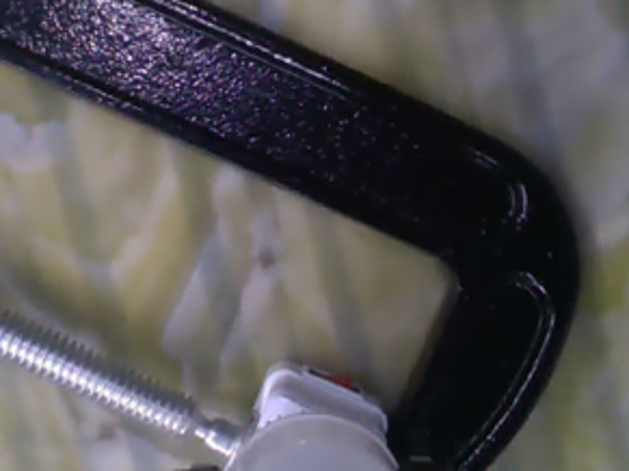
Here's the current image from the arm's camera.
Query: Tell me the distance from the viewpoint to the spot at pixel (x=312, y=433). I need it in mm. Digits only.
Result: 226
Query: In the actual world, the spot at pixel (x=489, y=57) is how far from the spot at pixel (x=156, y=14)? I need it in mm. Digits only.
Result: 112
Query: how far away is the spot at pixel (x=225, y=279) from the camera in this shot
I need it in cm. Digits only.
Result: 33.7
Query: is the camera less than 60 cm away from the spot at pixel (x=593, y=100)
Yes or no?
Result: yes
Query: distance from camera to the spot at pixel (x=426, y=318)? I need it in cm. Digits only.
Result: 33.9
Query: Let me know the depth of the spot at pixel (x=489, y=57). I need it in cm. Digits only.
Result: 33.0
